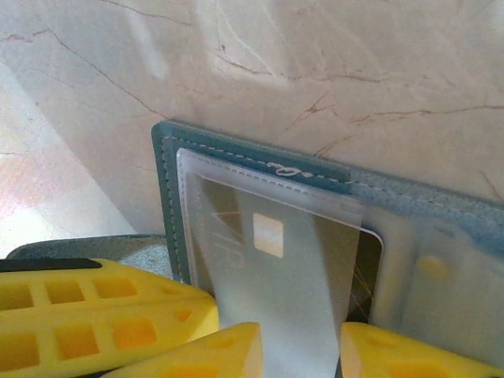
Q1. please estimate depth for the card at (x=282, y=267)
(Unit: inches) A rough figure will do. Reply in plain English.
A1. Estimated at 4 inches.

